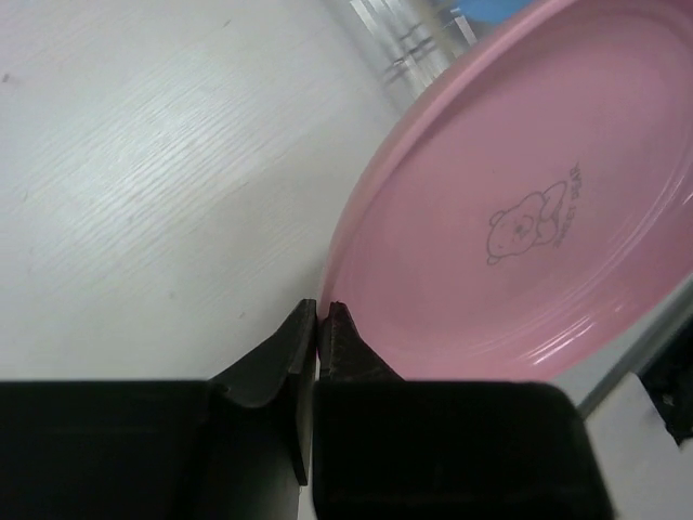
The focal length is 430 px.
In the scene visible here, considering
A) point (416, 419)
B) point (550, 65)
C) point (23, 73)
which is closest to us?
point (416, 419)

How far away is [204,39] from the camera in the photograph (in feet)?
1.016

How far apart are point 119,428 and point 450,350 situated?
187 mm

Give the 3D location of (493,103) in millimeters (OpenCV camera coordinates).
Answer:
(46, -48, 127)

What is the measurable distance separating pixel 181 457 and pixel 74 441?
0.034ft

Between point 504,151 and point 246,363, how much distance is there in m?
0.107

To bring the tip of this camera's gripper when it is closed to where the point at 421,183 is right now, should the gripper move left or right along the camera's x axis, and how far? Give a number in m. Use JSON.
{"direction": "right", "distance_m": 0.032}

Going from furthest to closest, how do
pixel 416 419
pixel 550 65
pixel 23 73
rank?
pixel 23 73 → pixel 550 65 → pixel 416 419

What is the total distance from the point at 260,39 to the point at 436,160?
251mm

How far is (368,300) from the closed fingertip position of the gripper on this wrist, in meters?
0.020

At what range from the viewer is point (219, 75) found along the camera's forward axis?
0.314 metres

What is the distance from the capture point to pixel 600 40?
0.412 feet

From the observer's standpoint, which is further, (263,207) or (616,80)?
(263,207)

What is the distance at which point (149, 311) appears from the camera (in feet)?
1.017

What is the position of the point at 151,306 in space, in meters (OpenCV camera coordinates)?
(-0.137, 0.031, 0.310)

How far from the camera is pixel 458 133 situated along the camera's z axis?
0.129 metres

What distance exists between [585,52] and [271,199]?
24.2cm

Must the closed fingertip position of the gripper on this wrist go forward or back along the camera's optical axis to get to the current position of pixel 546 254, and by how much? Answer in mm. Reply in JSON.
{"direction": "forward", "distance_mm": 35}

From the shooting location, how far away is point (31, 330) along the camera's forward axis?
287mm

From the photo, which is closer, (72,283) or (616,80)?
(616,80)

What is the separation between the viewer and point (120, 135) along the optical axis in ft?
0.974

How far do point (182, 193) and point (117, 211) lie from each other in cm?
4.6

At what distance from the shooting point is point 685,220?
0.191 m

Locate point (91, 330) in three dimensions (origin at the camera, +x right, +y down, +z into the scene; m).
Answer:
(-0.175, 0.047, 0.299)

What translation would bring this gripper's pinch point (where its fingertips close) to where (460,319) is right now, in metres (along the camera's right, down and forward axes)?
(0.060, 0.008, 0.041)

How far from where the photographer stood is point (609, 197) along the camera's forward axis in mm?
175

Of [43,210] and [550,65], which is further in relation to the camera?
[43,210]
